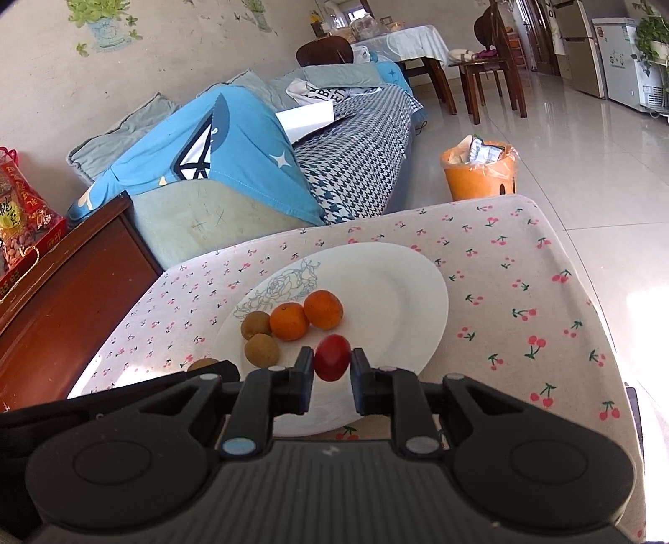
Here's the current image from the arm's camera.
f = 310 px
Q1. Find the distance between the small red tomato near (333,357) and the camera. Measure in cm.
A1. Relative to the camera, the small red tomato near (333,357) sits at a depth of 13.5 centimetres.

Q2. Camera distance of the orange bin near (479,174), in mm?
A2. The orange bin near (479,174) appears at a camera distance of 613 millimetres.

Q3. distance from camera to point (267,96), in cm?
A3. From the lens, point (267,96) is about 120.8 centimetres away.

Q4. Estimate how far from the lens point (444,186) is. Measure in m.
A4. The distance between the lens and point (444,186) is 1.134 metres.

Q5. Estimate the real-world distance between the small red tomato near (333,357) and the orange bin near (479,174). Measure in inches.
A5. The distance separating the small red tomato near (333,357) and the orange bin near (479,174) is roughly 25.4 inches.

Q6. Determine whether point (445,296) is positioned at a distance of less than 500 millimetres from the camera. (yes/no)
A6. yes

